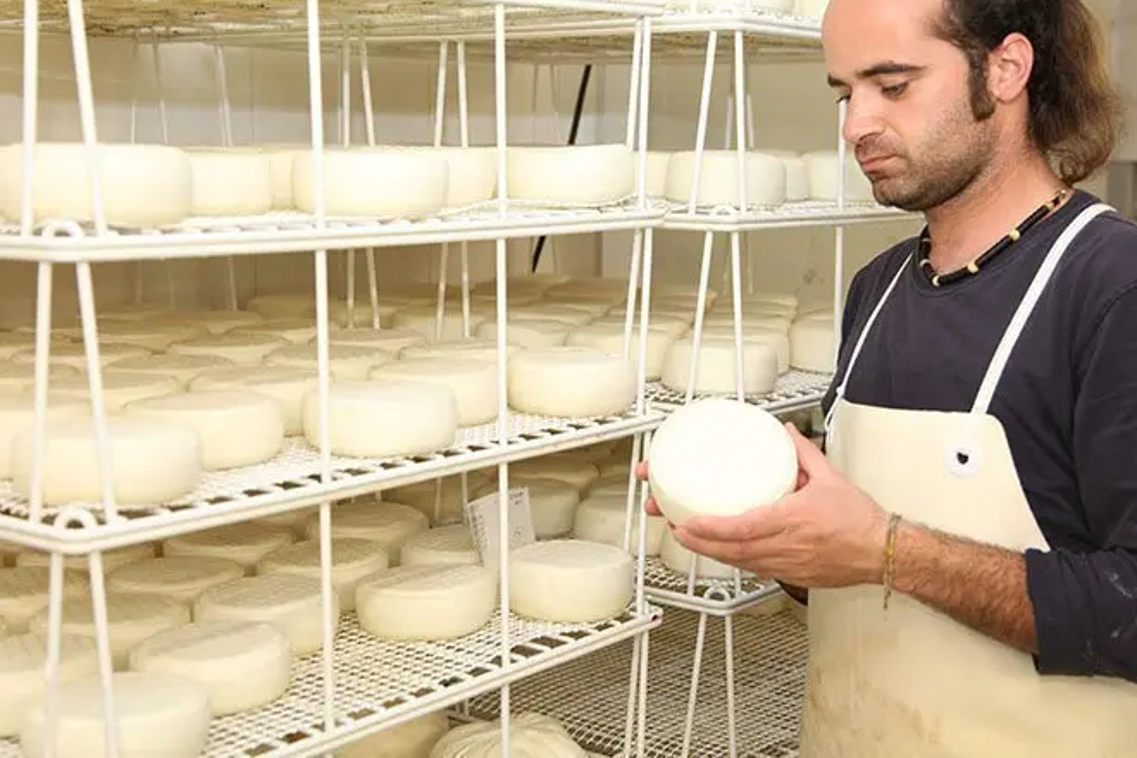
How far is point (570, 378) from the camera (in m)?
2.09
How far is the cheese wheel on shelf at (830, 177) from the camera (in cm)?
268.0
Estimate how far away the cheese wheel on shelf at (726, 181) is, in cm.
236.9
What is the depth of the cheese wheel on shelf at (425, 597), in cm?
199.3
